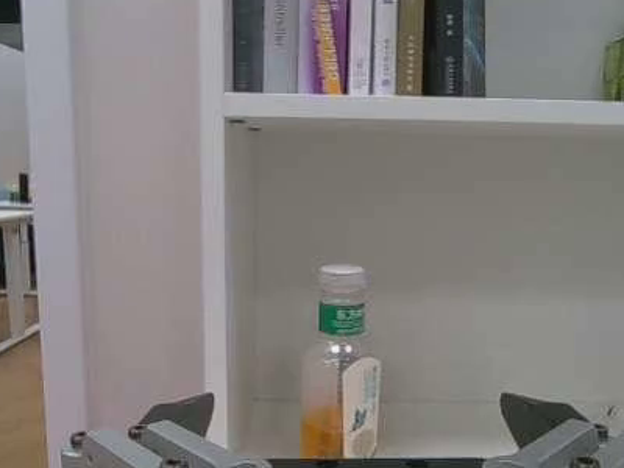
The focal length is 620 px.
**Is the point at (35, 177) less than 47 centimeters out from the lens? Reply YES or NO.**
NO

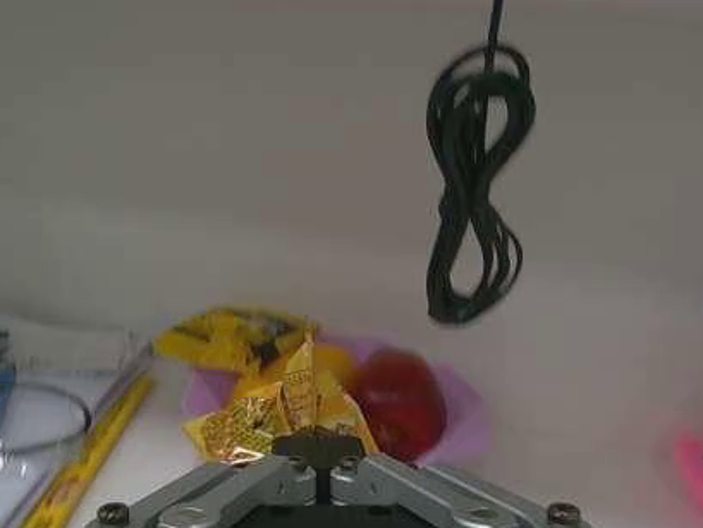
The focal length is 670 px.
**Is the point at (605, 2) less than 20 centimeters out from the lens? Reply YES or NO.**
NO

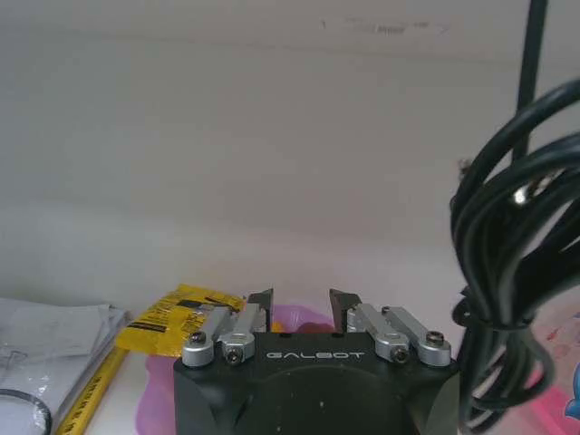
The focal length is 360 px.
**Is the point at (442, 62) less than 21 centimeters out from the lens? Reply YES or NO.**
NO

